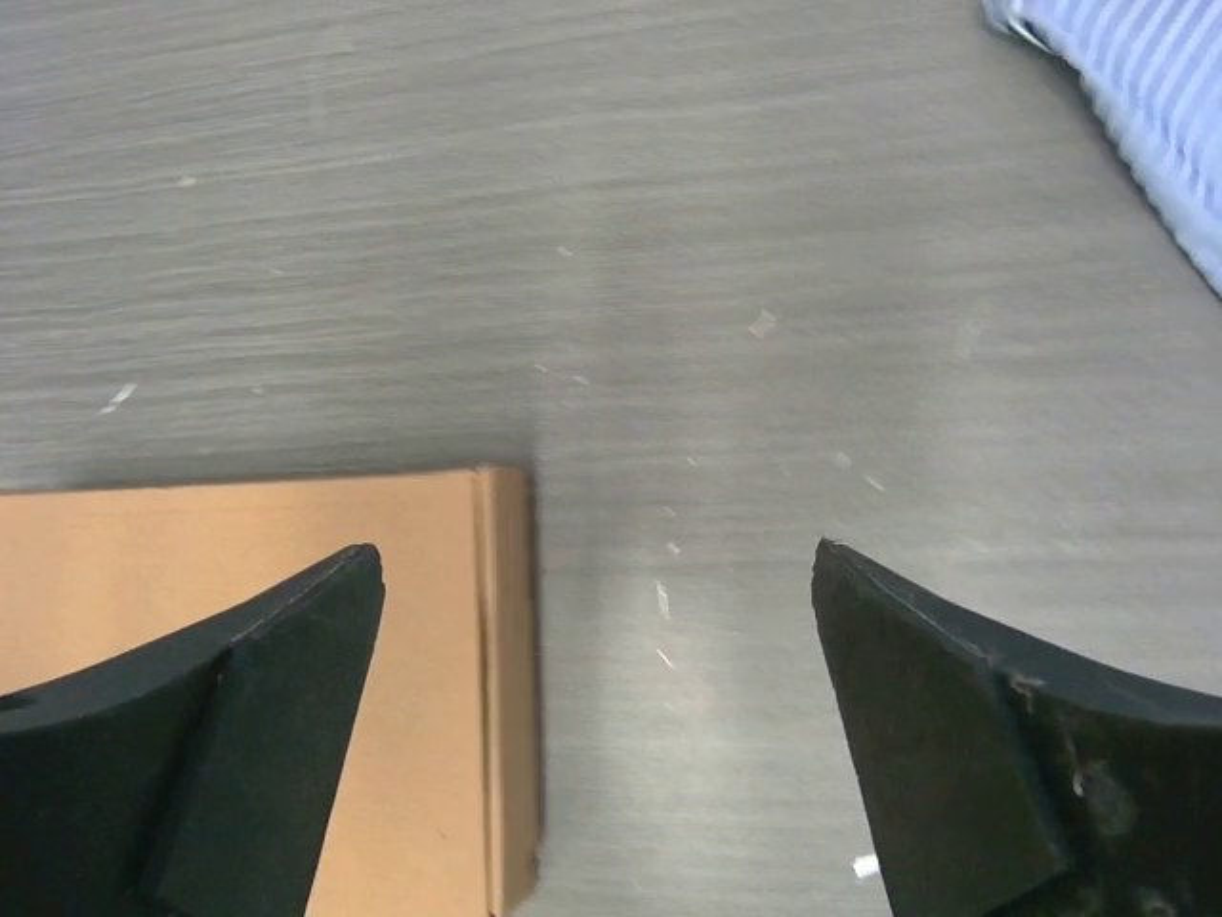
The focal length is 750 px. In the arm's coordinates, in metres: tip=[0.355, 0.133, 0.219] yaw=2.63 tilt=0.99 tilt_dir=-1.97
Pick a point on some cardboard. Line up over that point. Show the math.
Cardboard: pixel (107, 572)
Going straight down, the gripper lands at: (669, 550)
Gap right in the image ≈ -0.244 m
Gap up in the image ≈ -0.009 m
Image right, in the arm's axes = (cos(yaw), sin(yaw)) = (cos(2.63), sin(2.63)) = (-0.872, 0.490)
Image up, in the arm's axes = (-sin(yaw), cos(yaw)) = (-0.490, -0.872)
Move = gap right × image right + gap up × image up = -0.244 × (-0.872, 0.490) + (-0.009) × (-0.490, -0.872) = (0.217, -0.112) m
New position = tip + move = (0.355, 0.133) + (0.217, -0.112) = (0.572, 0.021) m
Distance to move = √(0.217² + (-0.112)²) = 0.244 m
Lined up already (within 0.02 m)? 0.244 ≥ 0.02, so no
